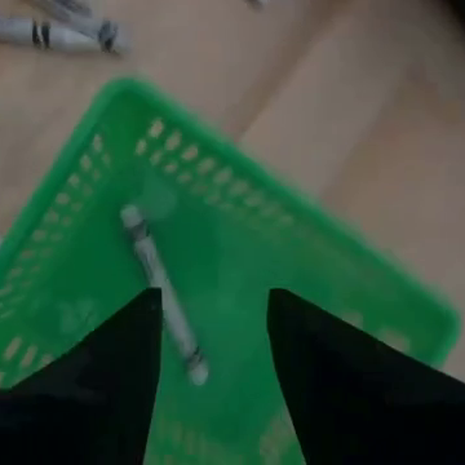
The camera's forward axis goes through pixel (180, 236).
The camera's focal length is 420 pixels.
(1) hey, could you tell me where the white crayon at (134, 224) is compared to the gripper's fingertips? i'd like x, y, z in metres, with the camera's axes being x right, y down, z forward.
Solution: (-0.029, -0.024, 0.063)
